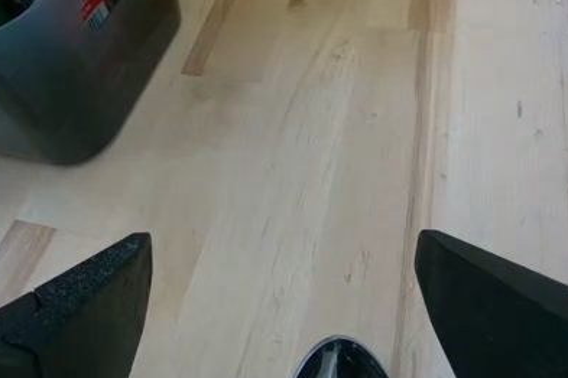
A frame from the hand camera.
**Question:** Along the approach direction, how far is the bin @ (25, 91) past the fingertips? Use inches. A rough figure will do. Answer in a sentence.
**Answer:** The approach-axis offset between the TCP and the bin @ (25, 91) is 3 in.

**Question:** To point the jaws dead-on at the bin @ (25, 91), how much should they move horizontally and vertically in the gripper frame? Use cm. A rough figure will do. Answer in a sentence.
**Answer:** To center the bin @ (25, 91) on the tool axis, the gripper moves 9 cm left and 2 cm up.

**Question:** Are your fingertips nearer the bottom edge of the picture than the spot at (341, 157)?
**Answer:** Yes.

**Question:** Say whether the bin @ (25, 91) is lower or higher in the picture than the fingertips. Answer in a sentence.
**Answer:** In the picture, the bin @ (25, 91) appears higher than the fingertips.

